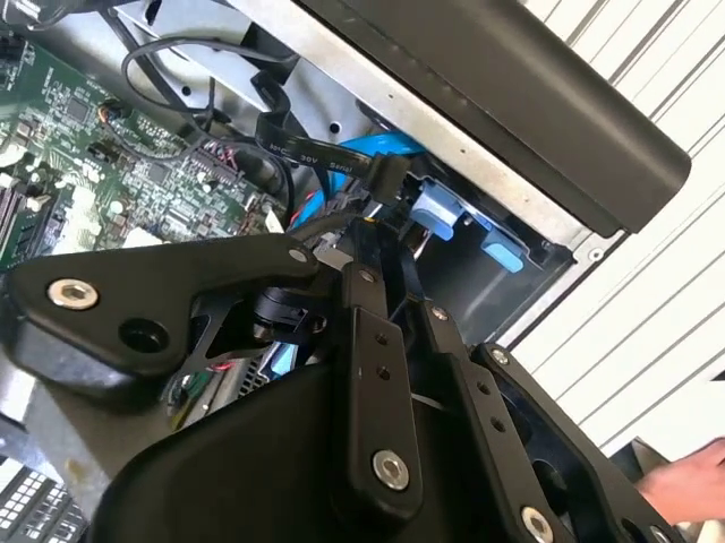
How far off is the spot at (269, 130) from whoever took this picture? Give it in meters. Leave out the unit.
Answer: 0.123
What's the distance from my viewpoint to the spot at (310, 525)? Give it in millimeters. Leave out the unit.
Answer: 62
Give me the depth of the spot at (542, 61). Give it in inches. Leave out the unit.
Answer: 5.1
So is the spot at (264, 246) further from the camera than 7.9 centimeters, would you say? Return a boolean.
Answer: true
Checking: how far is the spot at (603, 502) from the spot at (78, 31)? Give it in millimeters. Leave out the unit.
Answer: 345
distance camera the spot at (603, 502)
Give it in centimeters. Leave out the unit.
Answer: 8.3
